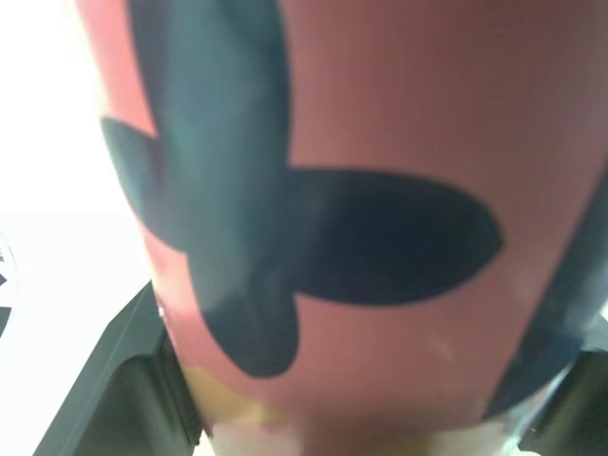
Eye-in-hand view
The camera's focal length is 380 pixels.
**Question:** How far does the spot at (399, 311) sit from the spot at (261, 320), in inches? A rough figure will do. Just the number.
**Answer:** 1

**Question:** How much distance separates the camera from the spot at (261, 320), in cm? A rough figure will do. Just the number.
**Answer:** 7

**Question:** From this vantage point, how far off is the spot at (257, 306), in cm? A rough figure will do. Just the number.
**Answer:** 7

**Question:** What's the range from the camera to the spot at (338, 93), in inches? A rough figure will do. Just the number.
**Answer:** 2

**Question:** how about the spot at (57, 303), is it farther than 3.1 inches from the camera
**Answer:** yes

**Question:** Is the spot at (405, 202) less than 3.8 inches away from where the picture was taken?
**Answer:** yes

